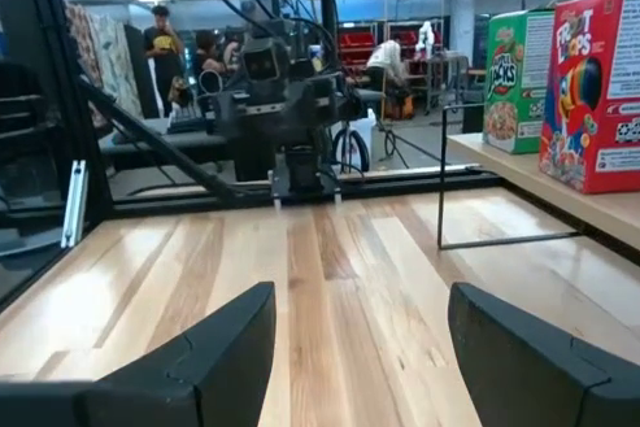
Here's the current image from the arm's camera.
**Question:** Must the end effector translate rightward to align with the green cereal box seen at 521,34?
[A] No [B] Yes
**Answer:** B

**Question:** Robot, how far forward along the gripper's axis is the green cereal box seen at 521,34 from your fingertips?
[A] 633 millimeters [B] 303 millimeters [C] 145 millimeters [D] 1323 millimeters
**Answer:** B

